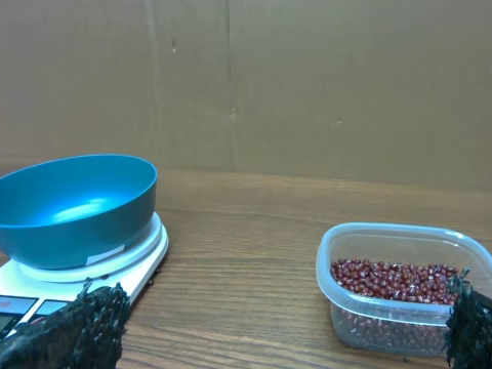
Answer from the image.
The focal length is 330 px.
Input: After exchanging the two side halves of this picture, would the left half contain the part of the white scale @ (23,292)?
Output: no
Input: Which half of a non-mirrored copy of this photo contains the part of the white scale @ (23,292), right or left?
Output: left
